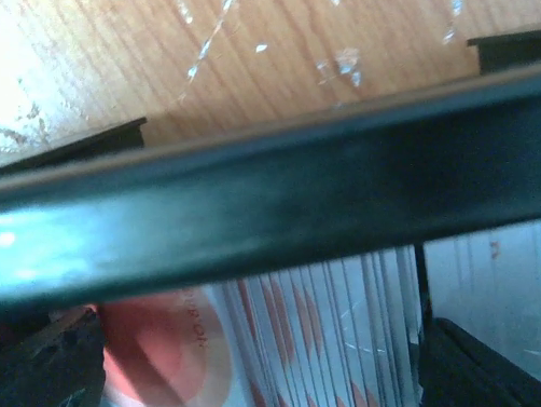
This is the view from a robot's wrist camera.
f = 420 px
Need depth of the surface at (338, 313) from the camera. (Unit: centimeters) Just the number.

9.6

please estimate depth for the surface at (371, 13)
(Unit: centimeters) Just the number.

9.5

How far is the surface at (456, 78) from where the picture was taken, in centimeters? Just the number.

10.0

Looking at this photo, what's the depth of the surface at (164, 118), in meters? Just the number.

0.102

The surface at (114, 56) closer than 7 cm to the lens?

No

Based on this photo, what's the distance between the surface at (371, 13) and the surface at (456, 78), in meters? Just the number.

0.026

